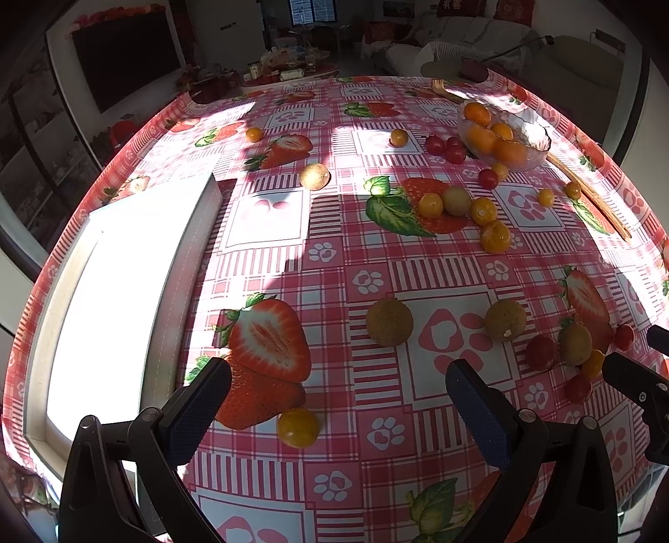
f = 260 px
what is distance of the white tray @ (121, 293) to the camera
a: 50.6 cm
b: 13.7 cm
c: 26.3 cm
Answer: b
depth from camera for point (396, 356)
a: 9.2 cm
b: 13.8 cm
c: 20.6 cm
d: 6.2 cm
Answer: b
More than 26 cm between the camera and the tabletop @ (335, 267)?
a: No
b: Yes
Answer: a
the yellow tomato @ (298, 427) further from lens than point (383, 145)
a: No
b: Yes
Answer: a
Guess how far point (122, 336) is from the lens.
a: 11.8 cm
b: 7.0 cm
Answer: a
